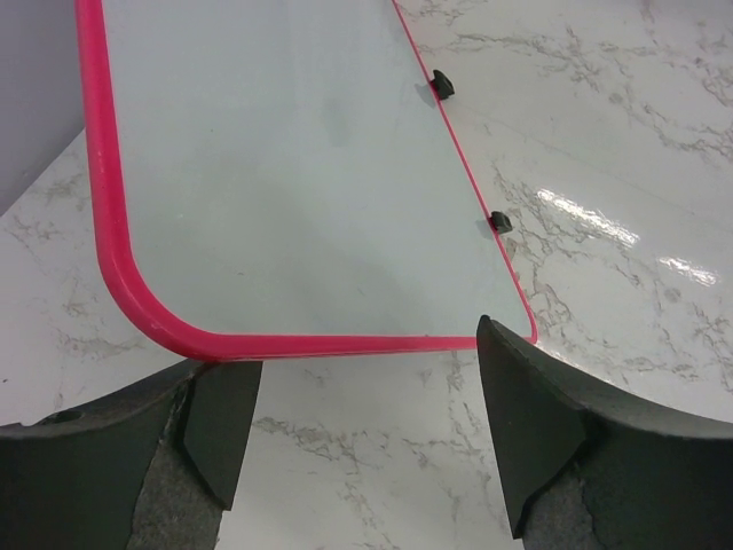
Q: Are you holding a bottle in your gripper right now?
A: No, there's no bottle
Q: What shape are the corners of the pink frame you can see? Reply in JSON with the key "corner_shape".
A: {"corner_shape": "rounded"}
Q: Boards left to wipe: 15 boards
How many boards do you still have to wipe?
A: I still have 15 boards to wipe.
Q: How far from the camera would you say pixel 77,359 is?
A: approximately 35.8cm
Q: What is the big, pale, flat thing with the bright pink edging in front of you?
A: It looks like a whiteboard.
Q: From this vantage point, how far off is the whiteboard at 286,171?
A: approximately 17.2cm
